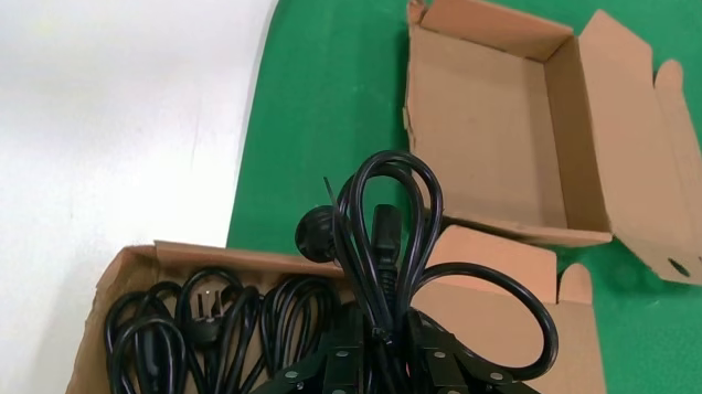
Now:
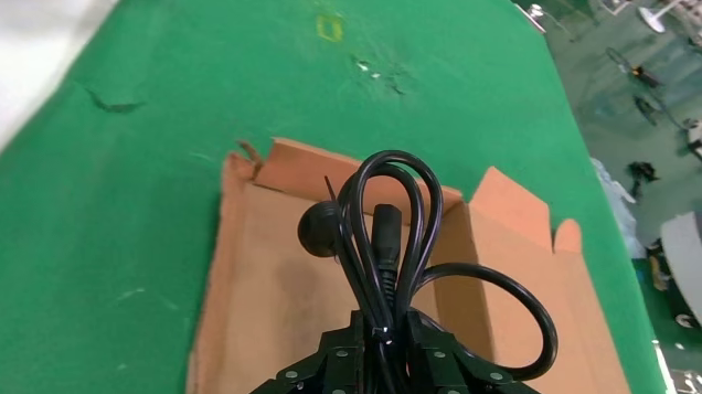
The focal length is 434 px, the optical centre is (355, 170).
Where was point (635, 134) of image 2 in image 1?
out of view
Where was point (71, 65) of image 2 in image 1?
out of view
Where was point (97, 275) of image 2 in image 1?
[340, 74]
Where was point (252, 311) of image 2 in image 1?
[428, 101]
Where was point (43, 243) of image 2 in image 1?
[310, 56]
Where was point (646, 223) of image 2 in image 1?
out of view
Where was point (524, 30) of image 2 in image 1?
out of view
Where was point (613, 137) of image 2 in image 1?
out of view
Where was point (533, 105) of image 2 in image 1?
out of view
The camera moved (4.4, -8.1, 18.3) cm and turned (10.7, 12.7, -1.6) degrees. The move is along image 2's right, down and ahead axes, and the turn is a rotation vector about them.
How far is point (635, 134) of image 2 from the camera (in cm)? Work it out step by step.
In image 1: out of view, so can't triangulate
Estimated depth ≈ 282.7 cm
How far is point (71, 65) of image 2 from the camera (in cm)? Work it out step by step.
In image 1: out of view, so can't triangulate
Estimated depth ≈ 32.5 cm
